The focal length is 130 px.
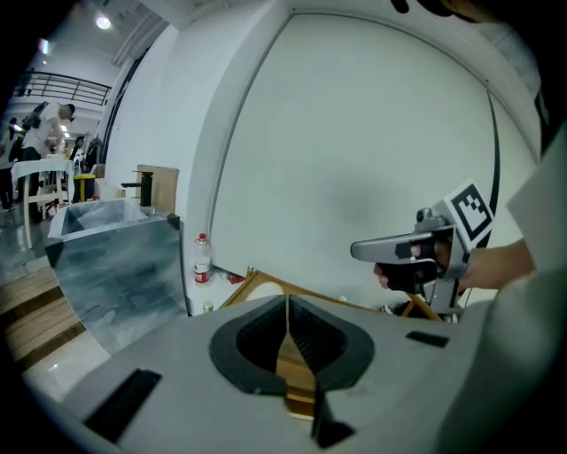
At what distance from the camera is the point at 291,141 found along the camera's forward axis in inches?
21.67

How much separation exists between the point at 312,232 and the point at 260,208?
0.268m

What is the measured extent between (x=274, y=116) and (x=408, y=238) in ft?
2.355

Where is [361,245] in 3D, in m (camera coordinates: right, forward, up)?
(0.106, 0.169, -0.025)

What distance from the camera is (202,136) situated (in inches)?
18.10

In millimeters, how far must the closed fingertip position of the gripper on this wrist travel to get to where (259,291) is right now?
353

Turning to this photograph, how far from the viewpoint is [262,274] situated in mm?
520

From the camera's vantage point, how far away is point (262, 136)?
0.570 metres

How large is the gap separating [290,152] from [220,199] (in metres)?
0.423

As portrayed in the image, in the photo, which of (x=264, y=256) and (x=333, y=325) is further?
(x=264, y=256)

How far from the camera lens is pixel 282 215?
24.39 inches

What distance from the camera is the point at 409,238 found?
0.416ft

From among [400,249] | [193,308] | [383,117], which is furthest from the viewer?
[193,308]

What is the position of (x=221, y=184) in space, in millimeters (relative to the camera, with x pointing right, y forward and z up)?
(-329, 645, 220)

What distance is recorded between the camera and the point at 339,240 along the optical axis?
23.36 inches

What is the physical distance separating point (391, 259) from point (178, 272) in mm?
816

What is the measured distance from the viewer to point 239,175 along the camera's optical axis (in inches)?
24.46

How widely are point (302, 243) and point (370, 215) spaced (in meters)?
0.341

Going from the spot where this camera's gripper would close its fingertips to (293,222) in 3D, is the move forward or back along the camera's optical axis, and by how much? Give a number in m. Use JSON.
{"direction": "forward", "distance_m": 0.506}

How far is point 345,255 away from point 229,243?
0.602 m

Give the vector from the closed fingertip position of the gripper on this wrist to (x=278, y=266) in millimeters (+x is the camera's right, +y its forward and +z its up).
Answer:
(-40, 562, -151)

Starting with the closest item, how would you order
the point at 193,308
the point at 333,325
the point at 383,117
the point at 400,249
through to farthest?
the point at 333,325 < the point at 400,249 < the point at 383,117 < the point at 193,308

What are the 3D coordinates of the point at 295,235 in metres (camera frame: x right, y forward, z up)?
(0.050, 0.627, -0.040)

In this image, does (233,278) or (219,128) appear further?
(233,278)

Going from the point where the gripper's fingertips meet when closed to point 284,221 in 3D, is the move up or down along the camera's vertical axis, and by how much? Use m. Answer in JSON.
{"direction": "up", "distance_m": 0.080}

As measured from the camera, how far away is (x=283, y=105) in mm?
522

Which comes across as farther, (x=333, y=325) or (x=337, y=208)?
(x=337, y=208)
